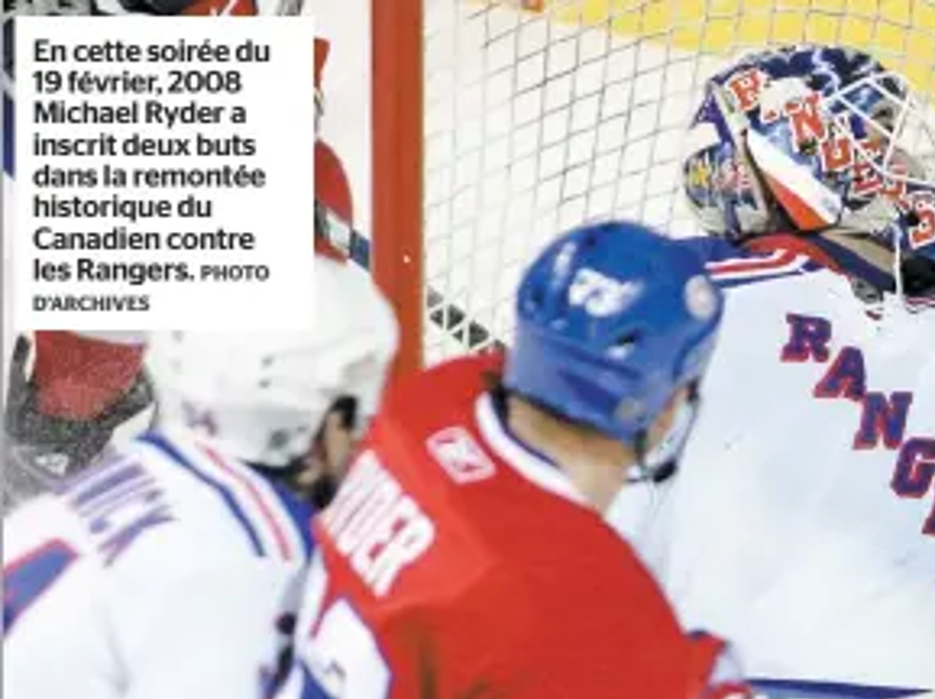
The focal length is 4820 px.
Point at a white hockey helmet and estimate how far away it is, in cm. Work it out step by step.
Location: (279, 373)
Endpoints: (160, 419), (396, 325)
Apparent size = sqrt((396 - 160)**2 + (419 - 325)**2) = 254 px
True size ~ 23.4 cm
Depth = focal length * true size / apparent size = 4820 * 23.4 / 254 = 444.0 cm
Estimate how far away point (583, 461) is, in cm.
435.9
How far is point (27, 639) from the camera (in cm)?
431.6
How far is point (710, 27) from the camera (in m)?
6.286
